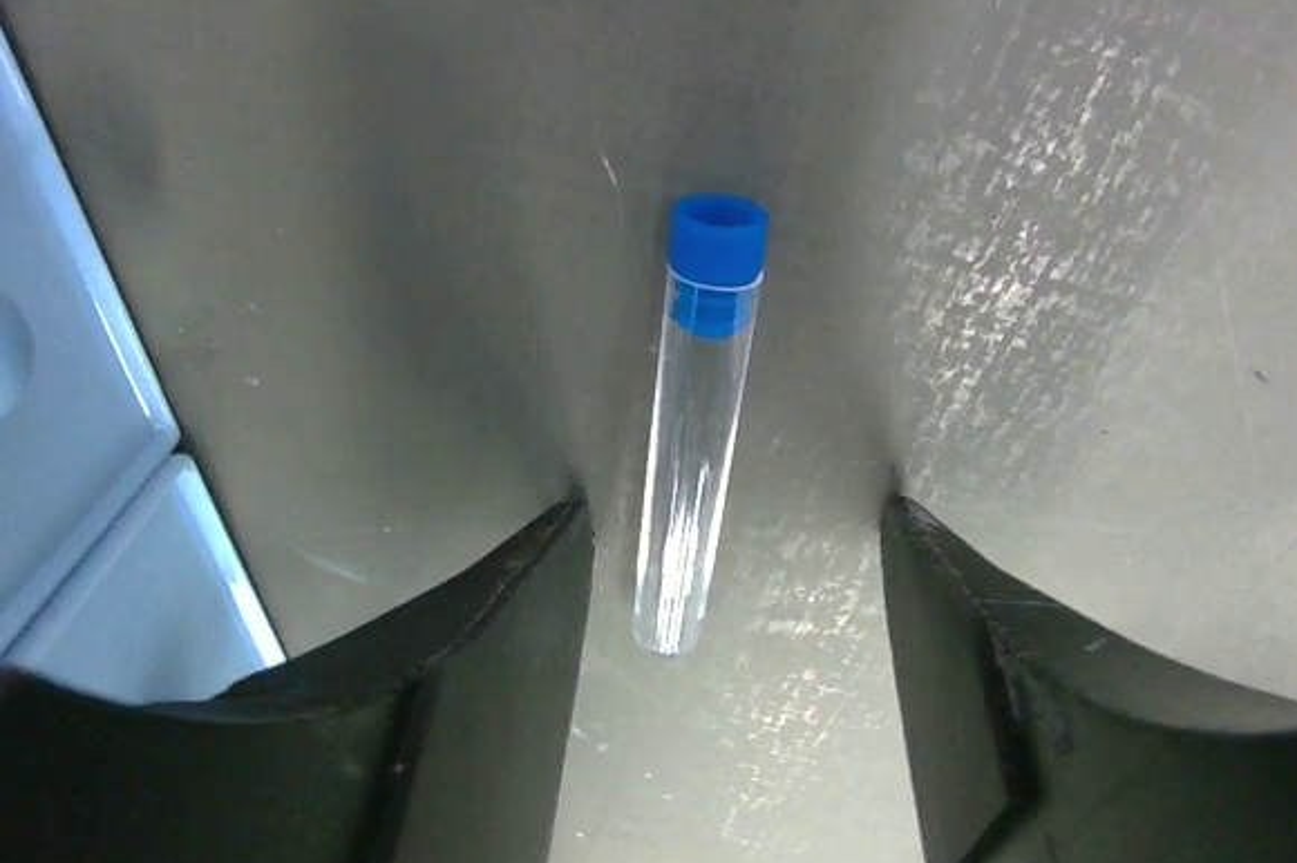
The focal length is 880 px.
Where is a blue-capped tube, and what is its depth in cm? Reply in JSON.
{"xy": [698, 410], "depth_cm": 13.1}
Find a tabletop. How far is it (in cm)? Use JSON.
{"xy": [1119, 206], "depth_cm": 12.0}
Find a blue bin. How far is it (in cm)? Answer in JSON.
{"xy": [79, 519], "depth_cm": 11.9}
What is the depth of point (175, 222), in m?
0.12
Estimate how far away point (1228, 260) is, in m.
0.12
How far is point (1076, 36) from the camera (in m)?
0.11
